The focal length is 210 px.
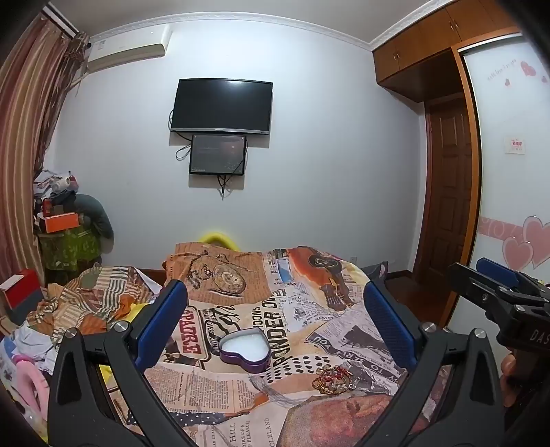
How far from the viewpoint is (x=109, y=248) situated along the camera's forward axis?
1370mm

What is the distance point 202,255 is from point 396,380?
71.1 cm

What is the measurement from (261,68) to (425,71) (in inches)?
55.96

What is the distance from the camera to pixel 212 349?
361 mm

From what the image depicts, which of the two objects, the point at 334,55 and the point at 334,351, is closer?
the point at 334,351

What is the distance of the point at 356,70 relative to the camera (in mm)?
1568

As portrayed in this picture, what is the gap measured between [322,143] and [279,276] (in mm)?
1204

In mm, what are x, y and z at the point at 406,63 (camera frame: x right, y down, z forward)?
(1120, -1357, 1161)

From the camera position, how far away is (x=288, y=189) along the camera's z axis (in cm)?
162.9

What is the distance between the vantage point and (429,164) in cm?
175.7

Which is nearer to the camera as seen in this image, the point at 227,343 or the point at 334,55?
the point at 227,343

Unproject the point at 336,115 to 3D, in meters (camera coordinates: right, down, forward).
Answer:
(0.522, -0.911, 1.606)

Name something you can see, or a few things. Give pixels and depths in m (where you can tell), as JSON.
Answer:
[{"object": "wall TV", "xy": [221, 105], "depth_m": 1.337}, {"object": "purple heart-shaped box", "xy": [244, 350], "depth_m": 0.343}, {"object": "newspaper-print bedspread", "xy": [343, 330], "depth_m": 0.420}, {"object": "orange box", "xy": [60, 221]}]

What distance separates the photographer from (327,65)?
1505mm

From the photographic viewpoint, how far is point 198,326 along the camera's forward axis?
0.409 metres

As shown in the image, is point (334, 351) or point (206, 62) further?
point (206, 62)

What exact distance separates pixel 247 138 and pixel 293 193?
0.552 m

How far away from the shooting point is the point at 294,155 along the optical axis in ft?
5.218
